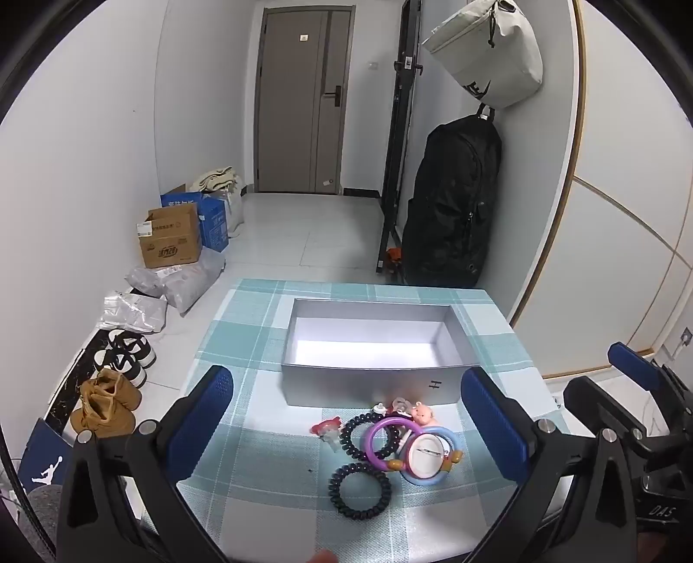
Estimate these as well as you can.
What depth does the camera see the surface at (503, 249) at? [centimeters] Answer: 50.2
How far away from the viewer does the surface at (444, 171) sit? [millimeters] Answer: 489
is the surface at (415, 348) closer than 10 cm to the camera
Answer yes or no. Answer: no
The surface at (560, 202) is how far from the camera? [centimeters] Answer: 33.3
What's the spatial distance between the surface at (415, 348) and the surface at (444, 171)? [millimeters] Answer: 385
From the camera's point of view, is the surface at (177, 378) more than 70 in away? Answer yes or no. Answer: no
